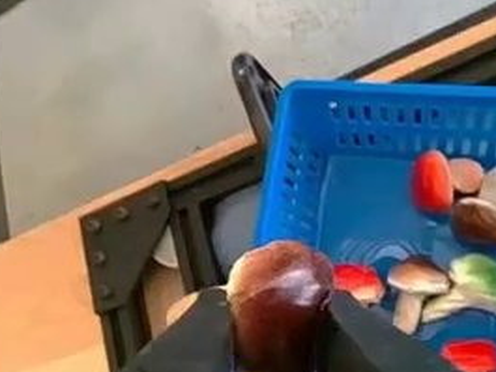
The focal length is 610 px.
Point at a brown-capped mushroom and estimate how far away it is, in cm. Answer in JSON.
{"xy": [418, 277], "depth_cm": 26.4}
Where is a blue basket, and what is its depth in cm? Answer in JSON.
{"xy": [354, 128], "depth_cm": 27.6}
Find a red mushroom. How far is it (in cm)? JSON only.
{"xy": [476, 356], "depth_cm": 24.6}
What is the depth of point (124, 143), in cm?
147.1
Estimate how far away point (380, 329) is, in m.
0.089
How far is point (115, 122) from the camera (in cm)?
149.9
